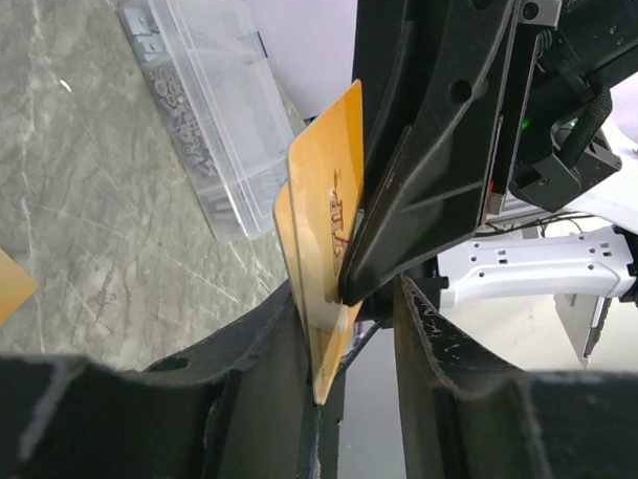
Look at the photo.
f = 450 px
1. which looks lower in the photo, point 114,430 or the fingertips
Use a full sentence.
In the photo, point 114,430 appears lower than the fingertips.
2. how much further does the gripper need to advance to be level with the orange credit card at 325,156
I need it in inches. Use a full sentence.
The forward offset of the orange credit card at 325,156 from the gripper's fingertips along the gripper's pointing direction is 0.3 inches.
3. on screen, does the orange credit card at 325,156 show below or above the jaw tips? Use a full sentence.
In the shot, the orange credit card at 325,156 is above the jaw tips.
